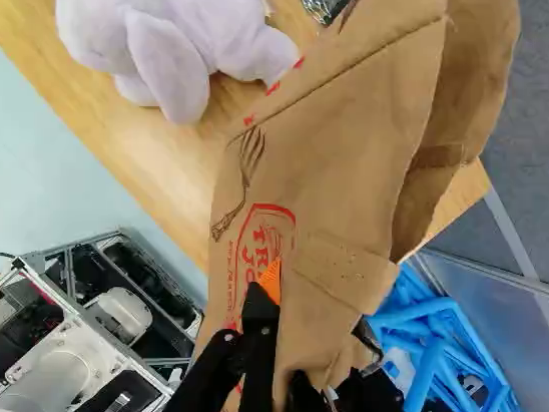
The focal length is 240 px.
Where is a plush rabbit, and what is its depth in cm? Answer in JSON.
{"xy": [160, 36], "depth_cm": 25.0}
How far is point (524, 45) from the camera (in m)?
0.35
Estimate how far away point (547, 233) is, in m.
0.54
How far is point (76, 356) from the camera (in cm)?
57.4
